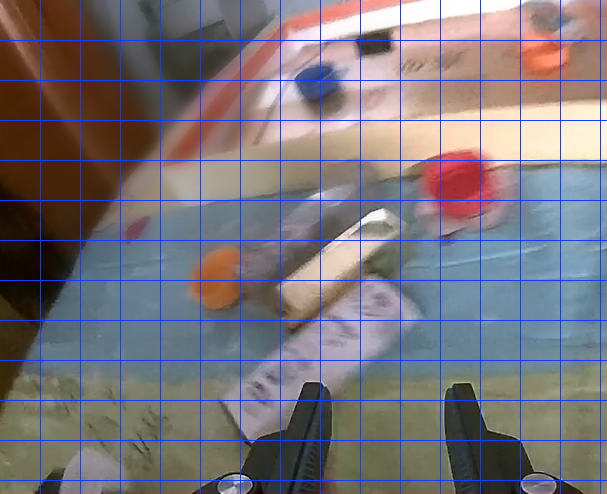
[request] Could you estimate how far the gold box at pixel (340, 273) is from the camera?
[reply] 179 mm
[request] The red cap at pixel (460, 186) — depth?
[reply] 191 mm
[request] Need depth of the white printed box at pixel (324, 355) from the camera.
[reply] 159 mm
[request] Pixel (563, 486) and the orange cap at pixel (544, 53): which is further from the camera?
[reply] the orange cap at pixel (544, 53)
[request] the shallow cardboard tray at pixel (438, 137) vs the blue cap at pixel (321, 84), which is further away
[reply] the blue cap
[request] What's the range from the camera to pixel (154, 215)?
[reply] 305 mm
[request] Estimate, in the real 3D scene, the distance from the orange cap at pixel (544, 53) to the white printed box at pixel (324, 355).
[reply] 215 mm
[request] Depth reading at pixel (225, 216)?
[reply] 266 mm
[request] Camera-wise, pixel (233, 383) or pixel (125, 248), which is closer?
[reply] pixel (233, 383)
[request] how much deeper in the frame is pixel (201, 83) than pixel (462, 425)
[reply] 2085 mm
